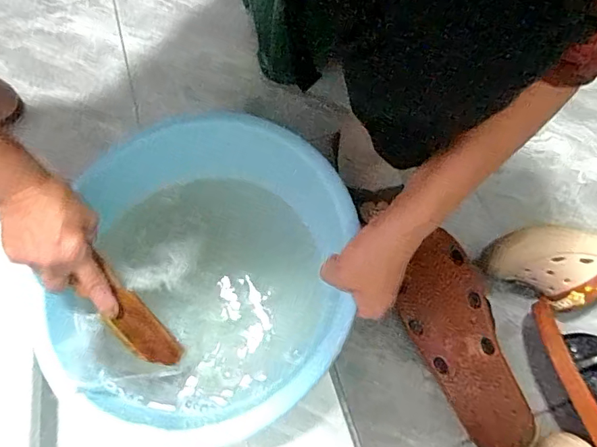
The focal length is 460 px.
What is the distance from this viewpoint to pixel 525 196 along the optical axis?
602 millimetres

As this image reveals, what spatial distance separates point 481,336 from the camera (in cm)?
47.0

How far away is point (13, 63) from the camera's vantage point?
0.68 meters

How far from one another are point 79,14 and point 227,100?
336mm

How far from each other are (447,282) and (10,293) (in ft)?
1.68

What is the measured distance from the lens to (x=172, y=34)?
0.74m

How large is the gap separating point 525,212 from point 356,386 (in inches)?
12.09

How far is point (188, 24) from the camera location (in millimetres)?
749

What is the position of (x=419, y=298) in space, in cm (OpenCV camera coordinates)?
(12.9, 8.0, 50.1)

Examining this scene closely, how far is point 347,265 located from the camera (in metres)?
0.40

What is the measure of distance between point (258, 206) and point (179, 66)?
317mm

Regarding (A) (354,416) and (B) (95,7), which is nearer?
(A) (354,416)

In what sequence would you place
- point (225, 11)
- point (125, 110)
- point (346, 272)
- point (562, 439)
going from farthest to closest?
point (225, 11) > point (125, 110) > point (562, 439) > point (346, 272)

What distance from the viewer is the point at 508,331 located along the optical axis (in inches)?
21.01

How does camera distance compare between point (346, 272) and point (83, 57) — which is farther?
point (83, 57)

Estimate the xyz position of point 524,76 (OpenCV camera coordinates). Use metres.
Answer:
(0.168, -0.110, 0.342)

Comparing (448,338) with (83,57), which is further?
(83,57)

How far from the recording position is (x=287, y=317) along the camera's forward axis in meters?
0.49

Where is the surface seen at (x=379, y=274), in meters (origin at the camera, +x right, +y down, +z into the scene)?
(0.066, 0.041, 0.379)

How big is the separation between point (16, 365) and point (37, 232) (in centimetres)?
19.9

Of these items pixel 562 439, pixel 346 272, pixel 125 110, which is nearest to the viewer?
pixel 346 272

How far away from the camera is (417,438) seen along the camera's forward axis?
1.588ft

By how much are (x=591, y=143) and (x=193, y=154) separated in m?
0.55
